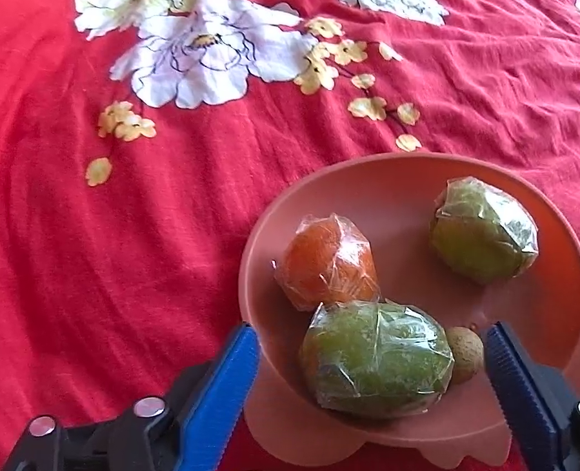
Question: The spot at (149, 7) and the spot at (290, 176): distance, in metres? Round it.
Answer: 0.24 metres.

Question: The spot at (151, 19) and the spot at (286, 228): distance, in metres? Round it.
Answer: 0.25 metres.

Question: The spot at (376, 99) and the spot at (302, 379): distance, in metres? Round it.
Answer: 0.17 metres.

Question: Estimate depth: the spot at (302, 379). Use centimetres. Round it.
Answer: 14 centimetres.

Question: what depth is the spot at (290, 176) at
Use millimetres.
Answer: 204 millimetres.

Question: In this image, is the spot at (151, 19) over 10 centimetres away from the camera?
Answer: Yep.

